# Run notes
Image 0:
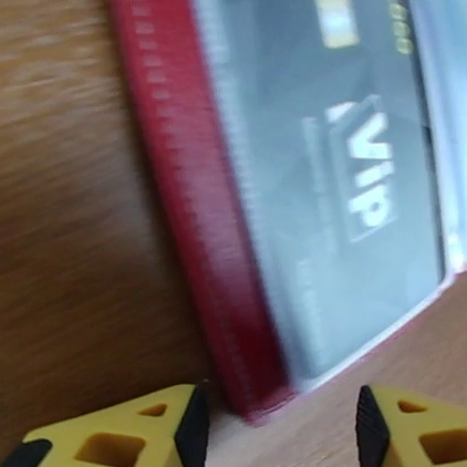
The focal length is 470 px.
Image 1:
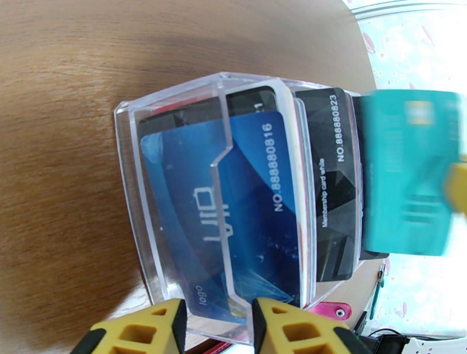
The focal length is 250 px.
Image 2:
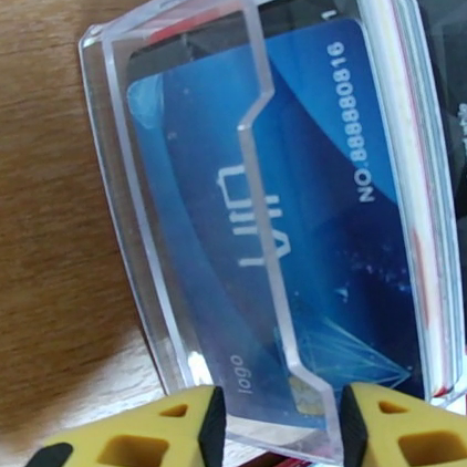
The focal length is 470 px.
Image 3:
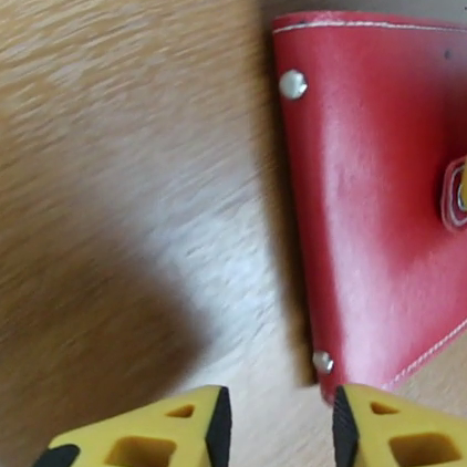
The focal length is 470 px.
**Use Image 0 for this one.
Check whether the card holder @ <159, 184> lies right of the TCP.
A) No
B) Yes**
A)

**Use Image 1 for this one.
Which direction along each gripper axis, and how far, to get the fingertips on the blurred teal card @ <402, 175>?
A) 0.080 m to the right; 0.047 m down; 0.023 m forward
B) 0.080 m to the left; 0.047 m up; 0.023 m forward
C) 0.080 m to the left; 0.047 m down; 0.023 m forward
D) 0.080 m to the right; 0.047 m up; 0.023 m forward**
D)

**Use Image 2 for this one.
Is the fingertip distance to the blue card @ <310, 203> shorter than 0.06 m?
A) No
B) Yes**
B)

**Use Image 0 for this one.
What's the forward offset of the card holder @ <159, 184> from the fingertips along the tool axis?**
0.014 m

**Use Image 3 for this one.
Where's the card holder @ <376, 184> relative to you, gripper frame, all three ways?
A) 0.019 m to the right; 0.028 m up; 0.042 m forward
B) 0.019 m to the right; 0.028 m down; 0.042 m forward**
A)

